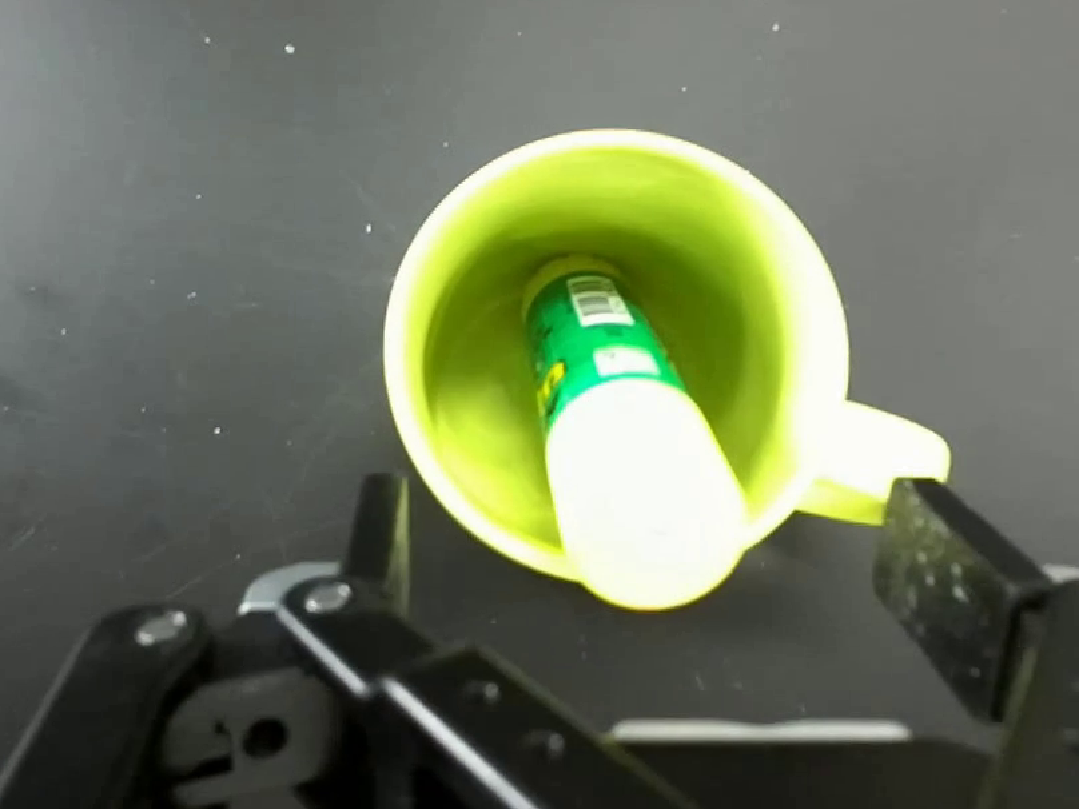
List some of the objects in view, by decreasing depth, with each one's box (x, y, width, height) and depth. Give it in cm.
- yellow-green mug: [383, 131, 566, 448]; 21.0 cm
- green glue stick: [525, 256, 225, 354]; 16.1 cm

